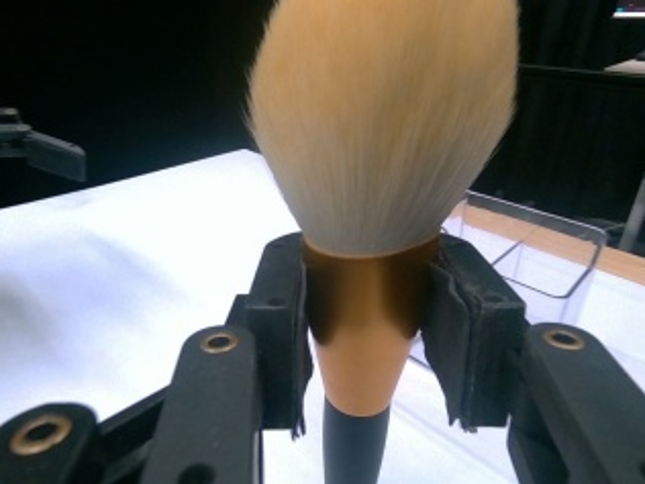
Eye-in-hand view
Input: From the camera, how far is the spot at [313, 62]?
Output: Approximately 0.064 meters
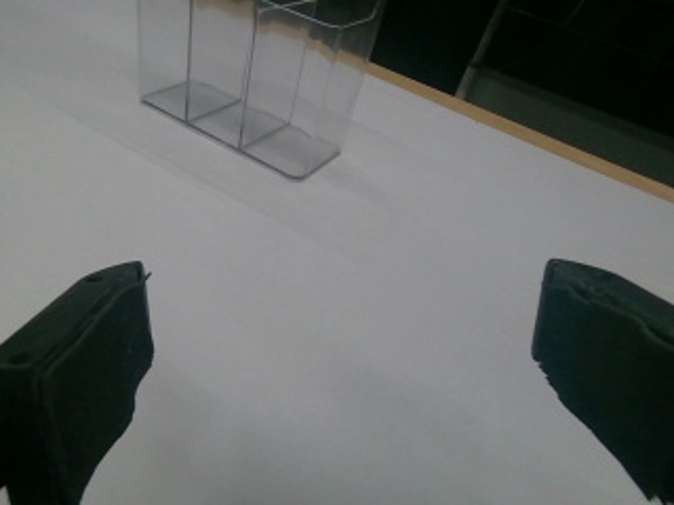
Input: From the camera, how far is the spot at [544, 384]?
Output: Approximately 0.199 meters
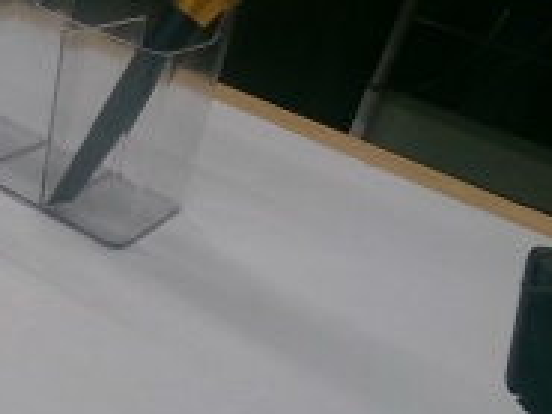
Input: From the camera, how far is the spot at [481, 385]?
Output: Approximately 0.268 meters
